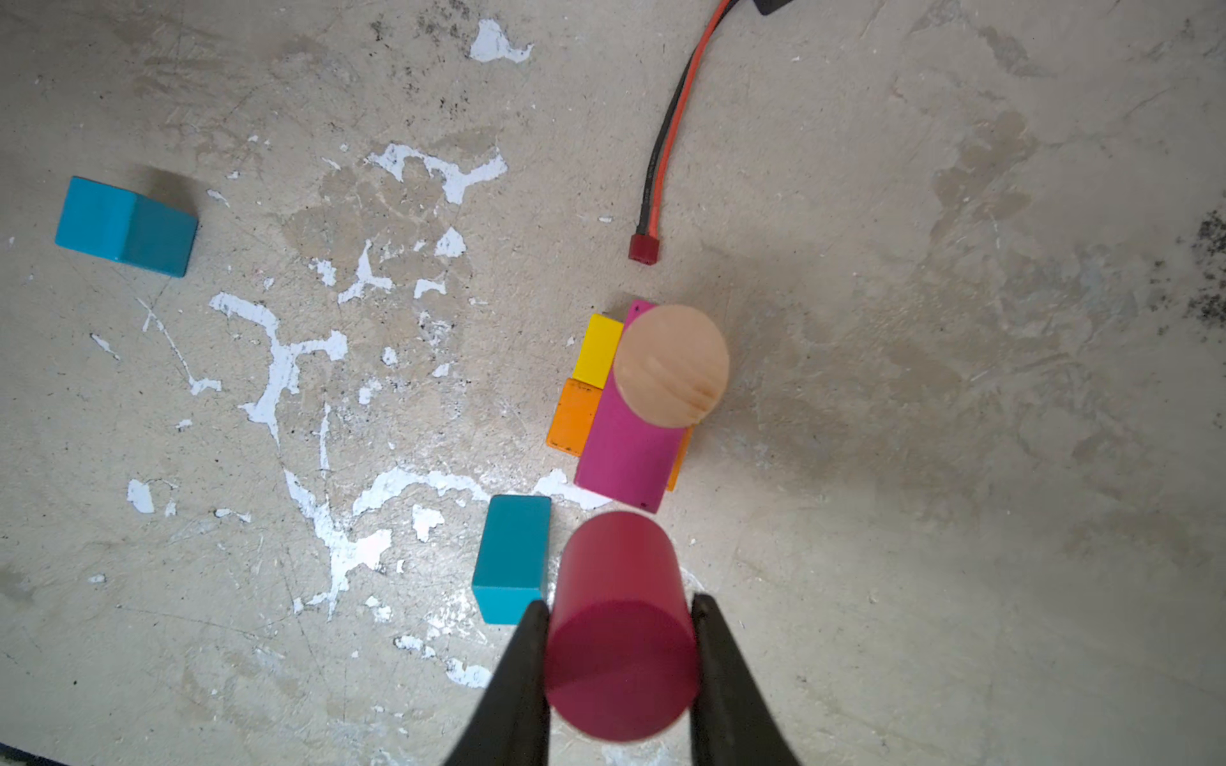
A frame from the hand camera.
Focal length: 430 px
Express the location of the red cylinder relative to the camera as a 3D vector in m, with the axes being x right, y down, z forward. (0.001, 0.042, 0.073)
